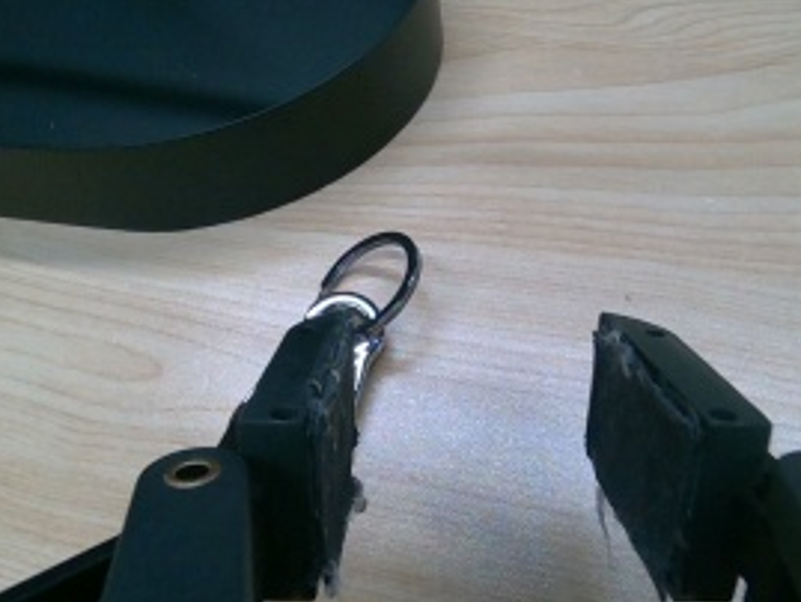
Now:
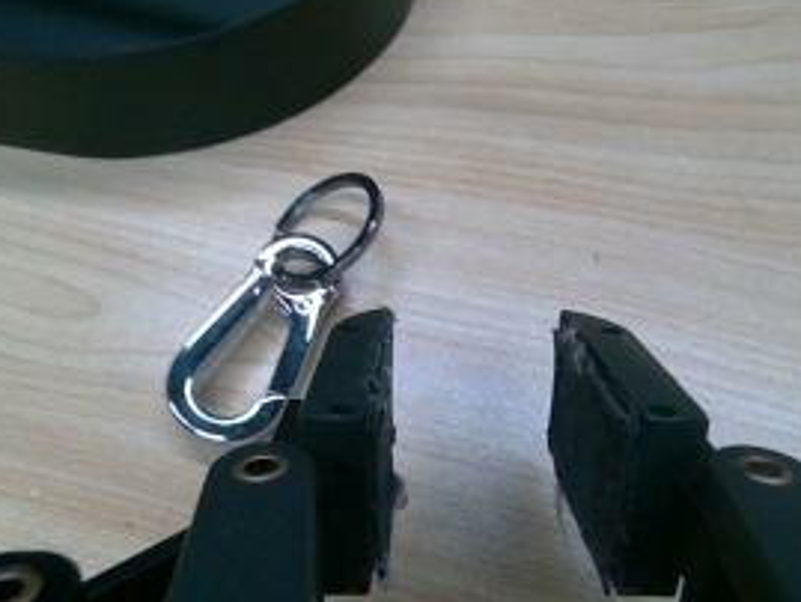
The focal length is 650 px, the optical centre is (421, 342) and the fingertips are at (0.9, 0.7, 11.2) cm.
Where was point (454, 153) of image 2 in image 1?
[485, 207]
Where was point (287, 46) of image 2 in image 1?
[325, 120]
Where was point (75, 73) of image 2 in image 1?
[137, 157]
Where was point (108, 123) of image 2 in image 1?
[165, 200]
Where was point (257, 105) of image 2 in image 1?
[299, 174]
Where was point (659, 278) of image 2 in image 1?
[691, 315]
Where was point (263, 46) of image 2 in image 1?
[303, 122]
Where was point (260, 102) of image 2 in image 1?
[302, 171]
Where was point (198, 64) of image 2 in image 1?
[245, 142]
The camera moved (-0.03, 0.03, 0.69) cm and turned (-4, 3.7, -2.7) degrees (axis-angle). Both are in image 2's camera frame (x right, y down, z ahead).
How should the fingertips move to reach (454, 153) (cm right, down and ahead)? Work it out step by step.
Match in image 1: (485, 207)
Lens distortion: small
Without the rotation = (485, 207) rotated by (4, -3.7, 2.7) degrees = (451, 162)
Disparity in y = 162 - 153 = 9 px, too small to triangulate
Depth ~ 16.2 cm
Right of the camera = (x - centre x) * depth / focal length = (454 - 421) * 16.2 / 650 = 0.8 cm
Down from the camera = (y - centre y) * depth / focal length = (153 - 342) * 16.2 / 650 = -4.7 cm
Offset = (right, down, depth) - fingertips = (0.8, -4.7, 16.2) - (0.9, 0.7, 11.2) = (-0.1, -5.4, 5.0) cm
Would closing now pinch that exact spot? no
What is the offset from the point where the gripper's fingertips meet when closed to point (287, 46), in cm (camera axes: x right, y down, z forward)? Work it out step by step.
Match in image 1: (325, 120)
Lens distortion: small, but the shift is too small to rely on once the turn is undone
Depth ~ 15.2 cm
Right of the camera = (x - centre x) * depth / focal length = (287 - 421) * 15.2 / 650 = -3.1 cm
Down from the camera = (y - centre y) * depth / focal length = (46 - 342) * 15.2 / 650 = -6.9 cm
Offset = (right, down, depth) - fingertips = (-3.1, -6.9, 15.2) - (0.9, 0.7, 11.2) = (-4.0, -7.6, 4.0) cm
Would closing now pinch that exact spot? no
